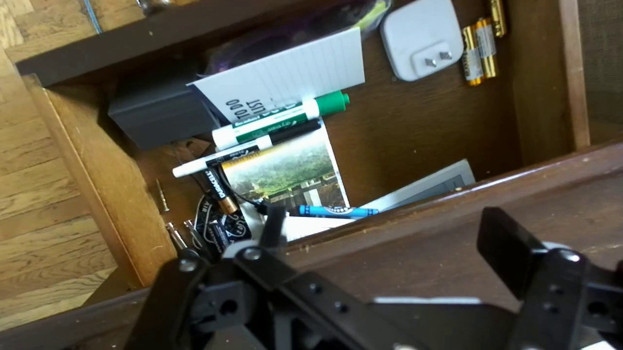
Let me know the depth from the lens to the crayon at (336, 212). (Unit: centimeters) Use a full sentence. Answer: From where the picture was taken, the crayon at (336, 212) is about 33.9 cm away.
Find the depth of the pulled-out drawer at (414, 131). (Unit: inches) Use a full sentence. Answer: The range from the camera to the pulled-out drawer at (414, 131) is 13.0 in.
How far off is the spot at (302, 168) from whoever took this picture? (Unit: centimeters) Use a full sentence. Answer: The distance from the camera to the spot at (302, 168) is 33.2 cm.
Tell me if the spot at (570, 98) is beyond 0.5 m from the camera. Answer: No
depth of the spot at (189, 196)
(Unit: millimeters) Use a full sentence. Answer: The camera sees the spot at (189, 196) at a depth of 340 mm.
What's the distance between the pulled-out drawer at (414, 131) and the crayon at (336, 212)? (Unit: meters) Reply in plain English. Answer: Straight-line distance, the pulled-out drawer at (414, 131) to the crayon at (336, 212): 0.105 m.
